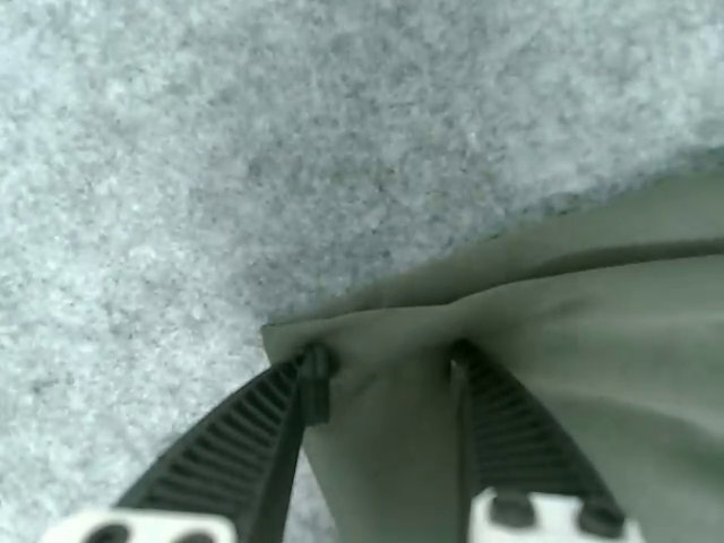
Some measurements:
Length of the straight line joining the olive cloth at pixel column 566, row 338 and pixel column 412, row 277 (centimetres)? about 3.8 centimetres
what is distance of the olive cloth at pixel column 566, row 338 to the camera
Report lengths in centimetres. about 11.9 centimetres
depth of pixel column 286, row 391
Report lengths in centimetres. about 10.9 centimetres
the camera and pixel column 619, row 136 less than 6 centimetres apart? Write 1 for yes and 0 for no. 0
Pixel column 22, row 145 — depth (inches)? about 4.5 inches
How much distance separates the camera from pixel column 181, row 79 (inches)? about 4.4 inches
